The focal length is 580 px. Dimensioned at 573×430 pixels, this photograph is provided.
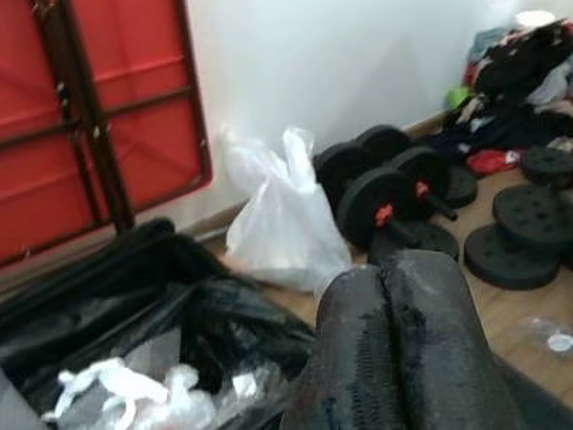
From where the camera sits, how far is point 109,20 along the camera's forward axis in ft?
3.400

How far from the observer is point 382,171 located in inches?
49.83

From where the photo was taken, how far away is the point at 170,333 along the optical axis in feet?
2.777

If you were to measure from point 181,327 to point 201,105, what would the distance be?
51.6cm

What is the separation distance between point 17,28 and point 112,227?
0.398 metres

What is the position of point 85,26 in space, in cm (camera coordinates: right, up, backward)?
(-34.4, 32.7, -101.5)

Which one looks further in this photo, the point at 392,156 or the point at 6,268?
the point at 392,156

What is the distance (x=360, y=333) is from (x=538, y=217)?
134.8 cm

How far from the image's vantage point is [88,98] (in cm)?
100.9

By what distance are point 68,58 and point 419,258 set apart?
0.992m

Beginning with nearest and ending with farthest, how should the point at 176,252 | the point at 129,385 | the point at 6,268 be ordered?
the point at 129,385
the point at 176,252
the point at 6,268

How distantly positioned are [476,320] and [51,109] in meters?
1.060

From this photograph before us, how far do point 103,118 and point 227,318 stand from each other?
1.412 feet

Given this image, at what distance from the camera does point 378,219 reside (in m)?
1.289

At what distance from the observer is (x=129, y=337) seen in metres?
0.838

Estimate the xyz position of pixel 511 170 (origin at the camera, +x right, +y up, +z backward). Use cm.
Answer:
(65.5, 13.0, -161.1)

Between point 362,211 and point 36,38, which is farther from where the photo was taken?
point 362,211

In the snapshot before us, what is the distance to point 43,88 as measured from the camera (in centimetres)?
100.9

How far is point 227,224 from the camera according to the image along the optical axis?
1430 millimetres

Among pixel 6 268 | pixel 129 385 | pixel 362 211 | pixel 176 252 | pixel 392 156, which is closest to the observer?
pixel 129 385

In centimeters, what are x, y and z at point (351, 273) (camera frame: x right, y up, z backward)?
(1.1, -1.0, -9.5)

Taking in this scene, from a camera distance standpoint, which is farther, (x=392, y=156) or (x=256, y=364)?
(x=392, y=156)

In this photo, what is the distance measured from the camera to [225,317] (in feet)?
2.842
